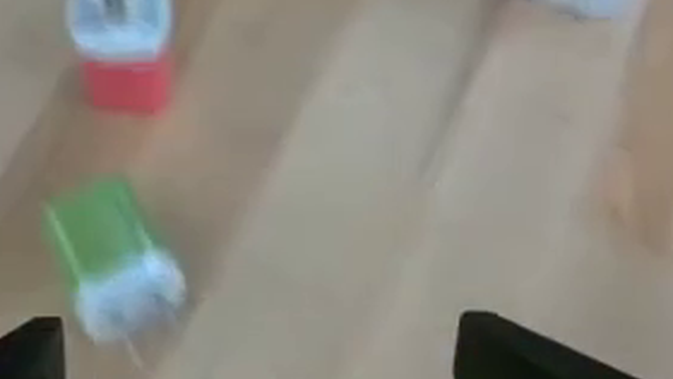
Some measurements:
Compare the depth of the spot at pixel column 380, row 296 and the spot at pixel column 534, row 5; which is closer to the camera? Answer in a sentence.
Between the spot at pixel column 380, row 296 and the spot at pixel column 534, row 5, the one more in the foreground is the spot at pixel column 380, row 296.
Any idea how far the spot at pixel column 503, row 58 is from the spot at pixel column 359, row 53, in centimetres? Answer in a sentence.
The straight-line distance between the spot at pixel column 503, row 58 and the spot at pixel column 359, row 53 is 4.9 centimeters.
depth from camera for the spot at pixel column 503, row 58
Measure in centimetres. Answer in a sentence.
The spot at pixel column 503, row 58 lies at roughly 28.1 centimeters from the camera.
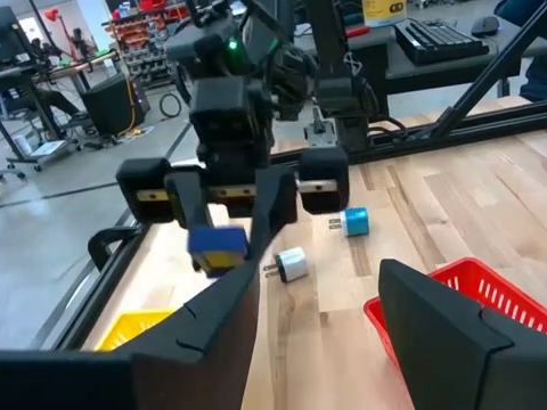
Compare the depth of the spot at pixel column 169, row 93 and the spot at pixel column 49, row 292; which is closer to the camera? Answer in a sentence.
Between the spot at pixel column 169, row 93 and the spot at pixel column 49, row 292, the one more in the foreground is the spot at pixel column 49, row 292.
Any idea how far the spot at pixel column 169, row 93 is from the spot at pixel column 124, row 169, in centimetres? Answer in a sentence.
The straight-line distance between the spot at pixel column 169, row 93 and the spot at pixel column 124, row 169 is 515.0 centimeters.
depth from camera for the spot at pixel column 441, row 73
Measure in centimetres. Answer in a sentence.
The spot at pixel column 441, row 73 lies at roughly 80.7 centimeters from the camera.
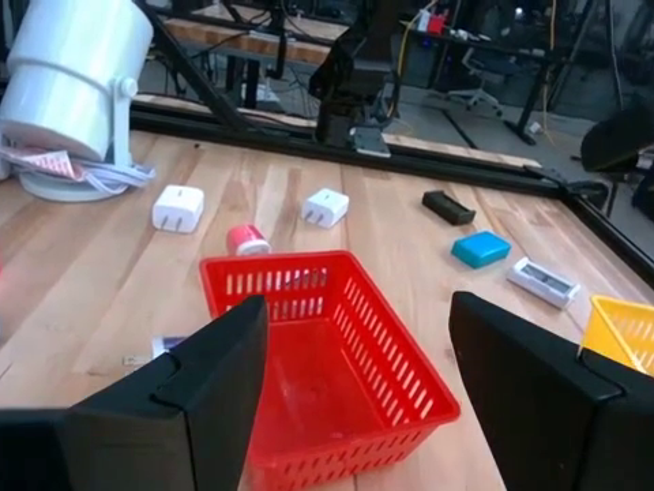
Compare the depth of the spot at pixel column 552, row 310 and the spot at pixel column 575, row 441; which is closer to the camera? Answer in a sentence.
Between the spot at pixel column 552, row 310 and the spot at pixel column 575, row 441, the one more in the foreground is the spot at pixel column 575, row 441.
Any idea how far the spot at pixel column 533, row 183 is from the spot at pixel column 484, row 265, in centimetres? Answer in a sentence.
The straight-line distance between the spot at pixel column 533, row 183 and the spot at pixel column 484, row 265 is 28.1 centimeters.
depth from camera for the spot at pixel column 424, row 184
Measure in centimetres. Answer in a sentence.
The spot at pixel column 424, row 184 lies at roughly 63.8 centimeters from the camera.
